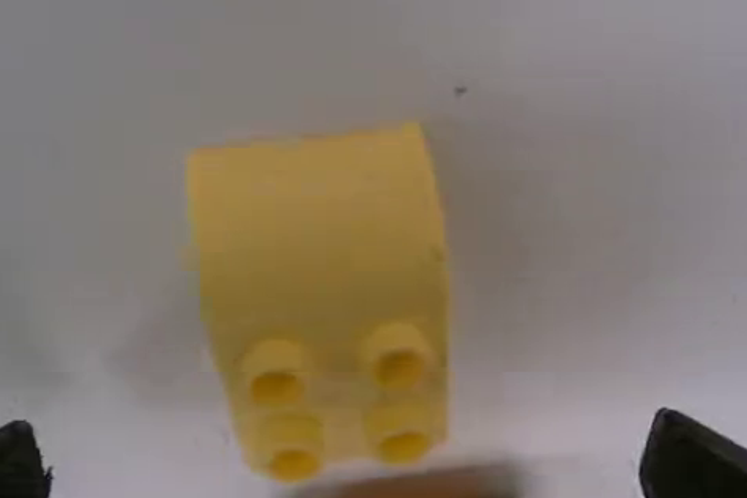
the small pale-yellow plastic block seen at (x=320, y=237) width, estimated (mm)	31
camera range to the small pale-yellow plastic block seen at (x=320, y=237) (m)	0.079
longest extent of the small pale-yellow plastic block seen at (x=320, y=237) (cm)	4.8
